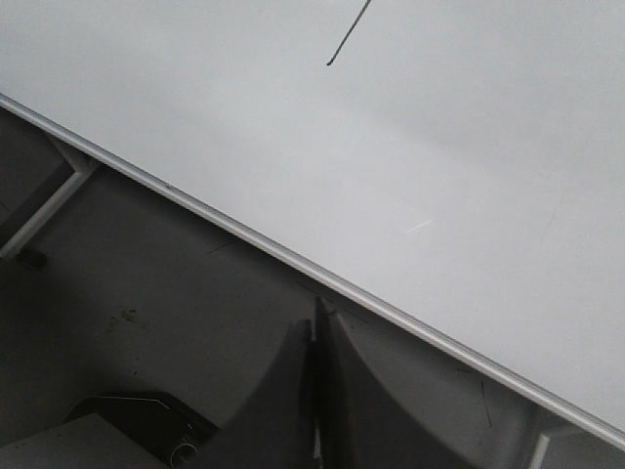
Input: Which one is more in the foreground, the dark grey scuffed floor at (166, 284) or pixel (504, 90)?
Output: Pixel (504, 90) sits closer.
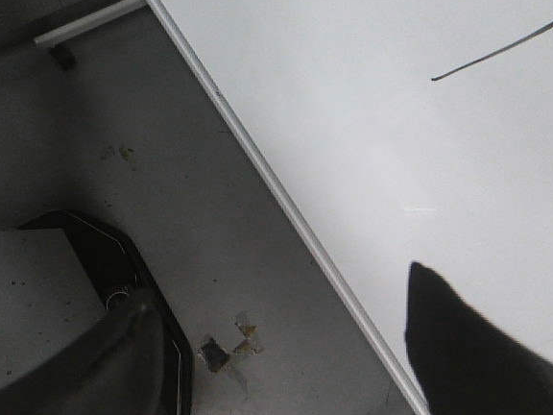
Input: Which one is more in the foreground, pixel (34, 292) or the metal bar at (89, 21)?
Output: Pixel (34, 292) sits closer.
